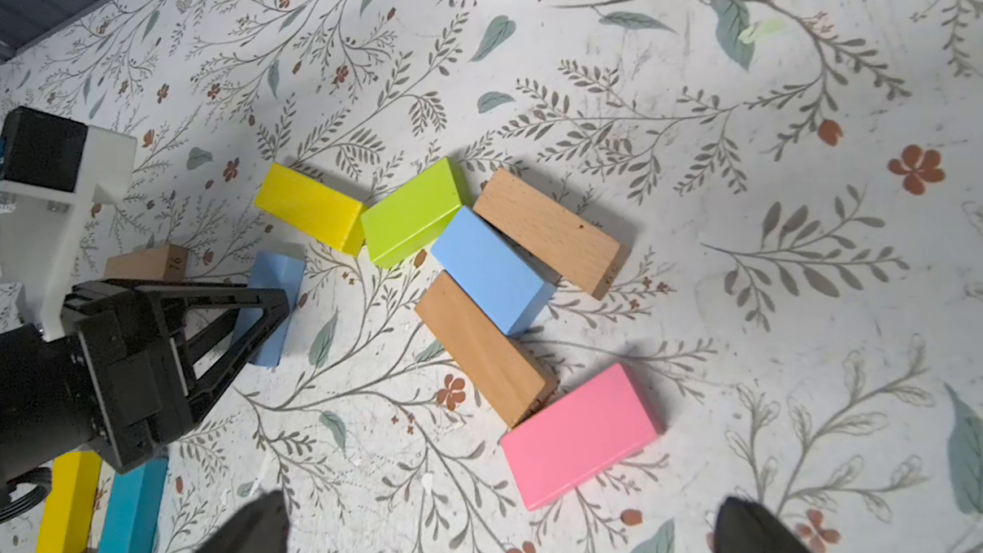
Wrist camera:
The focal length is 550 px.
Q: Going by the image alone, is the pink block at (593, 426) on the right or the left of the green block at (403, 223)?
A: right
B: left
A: A
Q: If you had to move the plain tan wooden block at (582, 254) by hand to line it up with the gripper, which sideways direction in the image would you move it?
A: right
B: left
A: B
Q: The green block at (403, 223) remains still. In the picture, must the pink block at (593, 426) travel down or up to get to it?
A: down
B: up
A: B
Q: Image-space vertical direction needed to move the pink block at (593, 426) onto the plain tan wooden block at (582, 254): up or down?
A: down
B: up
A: B
